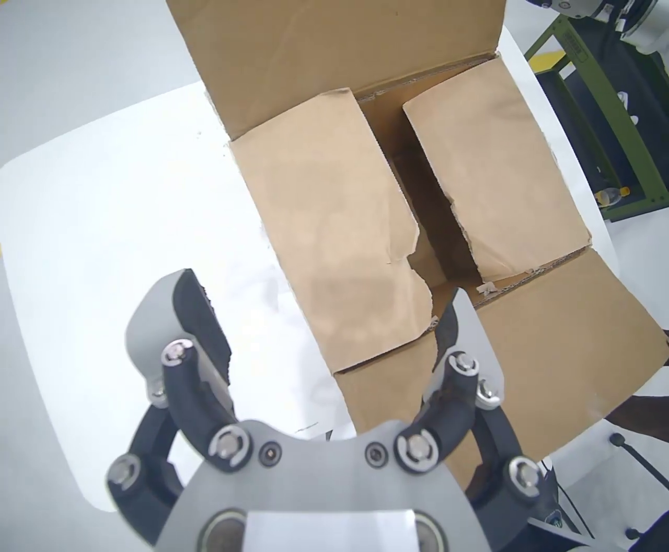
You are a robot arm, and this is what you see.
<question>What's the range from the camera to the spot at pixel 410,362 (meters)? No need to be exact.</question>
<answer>~0.22 meters.</answer>
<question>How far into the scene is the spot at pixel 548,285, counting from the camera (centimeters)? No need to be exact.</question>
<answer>~22 centimeters.</answer>
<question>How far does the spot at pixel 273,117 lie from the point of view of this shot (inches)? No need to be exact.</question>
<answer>~9 inches.</answer>
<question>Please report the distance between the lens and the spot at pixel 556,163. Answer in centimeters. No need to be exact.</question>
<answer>~25 centimeters.</answer>
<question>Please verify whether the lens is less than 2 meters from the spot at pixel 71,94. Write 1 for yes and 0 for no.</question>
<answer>1</answer>
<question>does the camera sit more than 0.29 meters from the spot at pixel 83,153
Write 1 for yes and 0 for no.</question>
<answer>1</answer>
